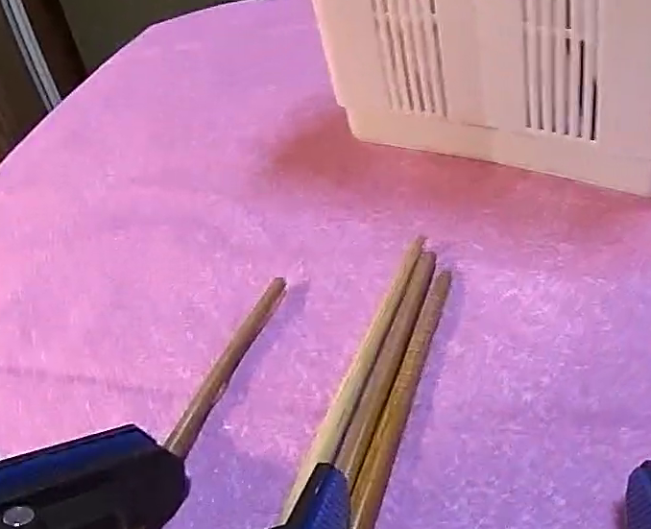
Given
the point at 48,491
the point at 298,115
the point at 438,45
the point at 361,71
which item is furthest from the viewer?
the point at 298,115

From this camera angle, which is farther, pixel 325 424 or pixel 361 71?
pixel 361 71

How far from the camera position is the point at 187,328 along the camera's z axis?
18.9 cm

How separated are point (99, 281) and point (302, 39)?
0.670 feet

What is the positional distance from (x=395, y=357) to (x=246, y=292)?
0.199ft

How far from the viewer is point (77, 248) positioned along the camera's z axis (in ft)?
0.802

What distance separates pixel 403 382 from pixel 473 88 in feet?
0.338

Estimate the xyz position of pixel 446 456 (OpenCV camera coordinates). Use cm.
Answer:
(2.8, 4.6, 13.3)

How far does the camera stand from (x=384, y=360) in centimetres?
15.6

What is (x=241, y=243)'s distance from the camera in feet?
0.701

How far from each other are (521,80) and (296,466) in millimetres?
134

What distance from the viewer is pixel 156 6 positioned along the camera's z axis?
1371 millimetres

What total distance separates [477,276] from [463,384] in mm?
39

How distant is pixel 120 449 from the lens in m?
0.134

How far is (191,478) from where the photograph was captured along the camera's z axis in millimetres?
148

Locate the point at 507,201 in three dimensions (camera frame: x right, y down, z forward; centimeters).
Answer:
(6.1, -2.2, 19.4)

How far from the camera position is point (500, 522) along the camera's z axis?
0.386ft

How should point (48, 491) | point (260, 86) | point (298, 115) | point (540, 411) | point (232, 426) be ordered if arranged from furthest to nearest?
point (260, 86)
point (298, 115)
point (232, 426)
point (540, 411)
point (48, 491)

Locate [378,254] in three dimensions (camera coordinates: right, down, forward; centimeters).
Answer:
(1.7, -0.3, 19.0)

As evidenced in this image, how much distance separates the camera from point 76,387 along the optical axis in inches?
7.29

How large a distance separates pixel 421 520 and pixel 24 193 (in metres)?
0.285

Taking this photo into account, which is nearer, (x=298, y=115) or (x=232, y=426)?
(x=232, y=426)

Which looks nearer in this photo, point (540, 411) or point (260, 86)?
point (540, 411)
